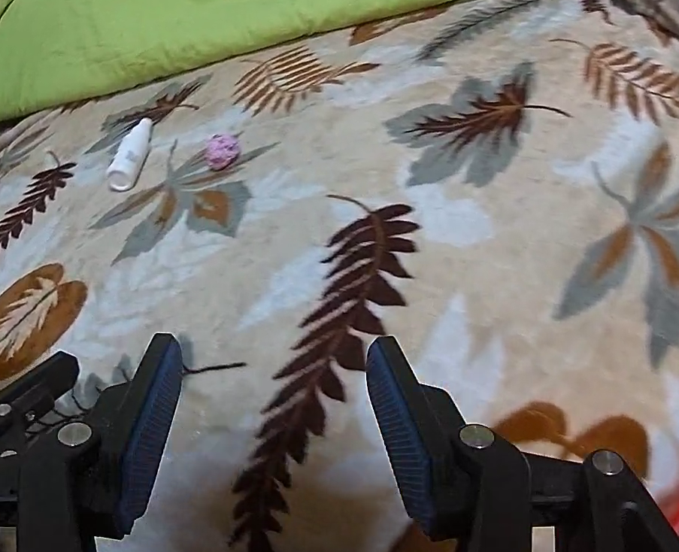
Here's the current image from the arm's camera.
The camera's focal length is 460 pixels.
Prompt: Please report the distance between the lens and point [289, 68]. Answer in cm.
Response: 47.2

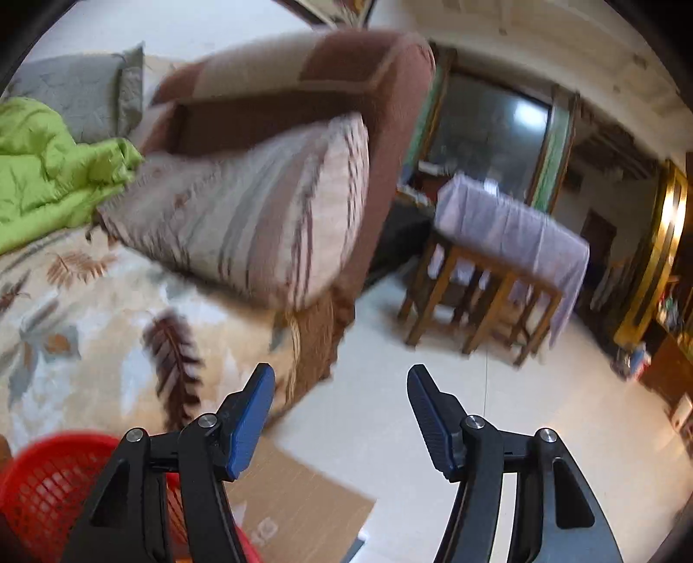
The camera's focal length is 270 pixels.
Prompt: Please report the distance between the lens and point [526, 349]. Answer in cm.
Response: 112.3

